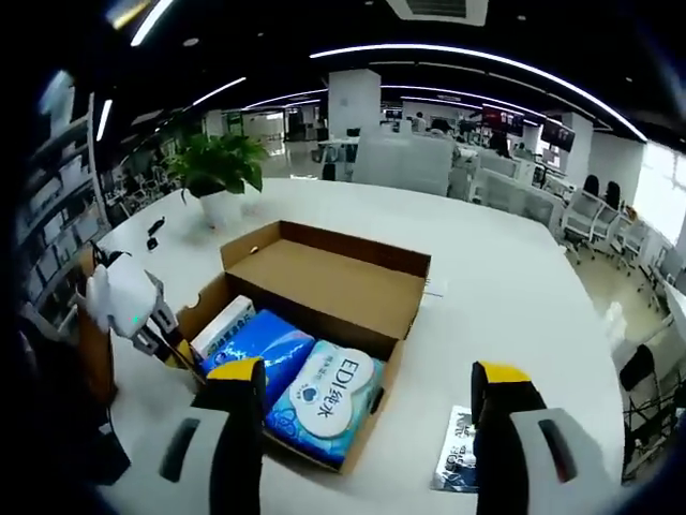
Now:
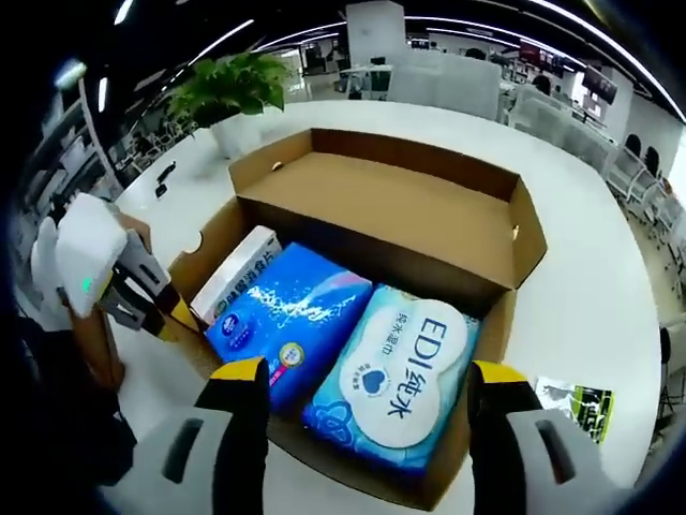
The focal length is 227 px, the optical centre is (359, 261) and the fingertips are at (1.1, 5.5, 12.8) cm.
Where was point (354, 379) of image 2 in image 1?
[297, 392]
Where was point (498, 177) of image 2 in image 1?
[414, 259]
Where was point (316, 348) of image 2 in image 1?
[276, 376]
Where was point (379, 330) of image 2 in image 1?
[315, 366]
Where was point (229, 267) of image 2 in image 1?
[220, 322]
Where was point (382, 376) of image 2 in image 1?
[314, 391]
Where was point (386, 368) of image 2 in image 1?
[317, 387]
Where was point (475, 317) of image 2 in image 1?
[383, 359]
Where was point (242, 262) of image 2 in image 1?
[229, 319]
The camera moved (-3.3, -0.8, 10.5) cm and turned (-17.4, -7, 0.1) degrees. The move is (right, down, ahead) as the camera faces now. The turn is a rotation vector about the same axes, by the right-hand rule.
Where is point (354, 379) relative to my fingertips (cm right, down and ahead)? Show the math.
In image 1: (297, 392)
Lens distortion: too large to triangulate
Depth ≈ 13.5 cm
Right of the camera ≈ -0.3 cm
Down from the camera ≈ 7.7 cm
From the fingertips = (right, down, depth) − fingertips = (-0.3, 7.7, 13.5) − (1.1, 5.5, 12.8) = (-1.4, 2.2, 0.7) cm
Would closing now pinch that exact spot? no
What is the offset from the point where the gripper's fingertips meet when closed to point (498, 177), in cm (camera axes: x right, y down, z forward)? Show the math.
In image 1: (414, 259)
Lens distortion: too large to triangulate
Depth ≈ 21.4 cm
Right of the camera ≈ 16.3 cm
Down from the camera ≈ -9.8 cm
From the fingertips = (right, down, depth) − fingertips = (16.3, -9.8, 21.4) − (1.1, 5.5, 12.8) = (15.2, -15.3, 8.6) cm
Would closing now pinch that exact spot? no
